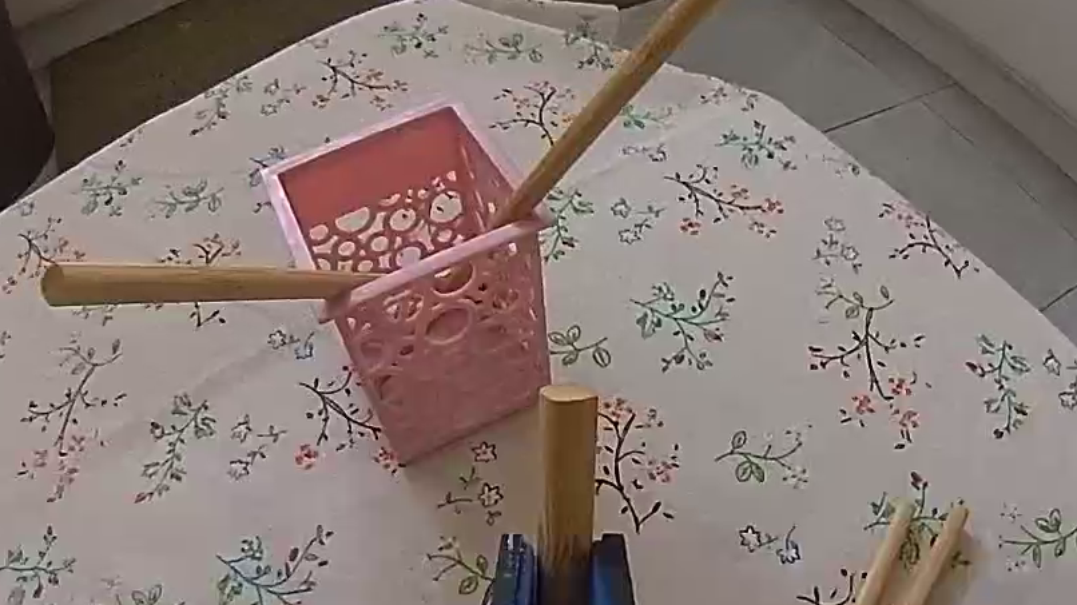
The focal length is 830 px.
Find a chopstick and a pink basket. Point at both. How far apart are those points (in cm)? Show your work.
Chopstick: at (67, 286), depth ~ 13.9 cm
Pink basket: at (445, 346), depth ~ 27.2 cm
Gap in the image plane ~ 5.7 cm
Depth gap = 27.2 - 13.9 = 13.3 cm
Distance = sqrt(gap in the image plane**2 + depth gap**2) = sqrt(5.7**2 + 13.3**2) = 14.5 cm
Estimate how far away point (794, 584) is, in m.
0.282
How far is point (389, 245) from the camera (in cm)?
31.0
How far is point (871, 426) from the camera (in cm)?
31.8
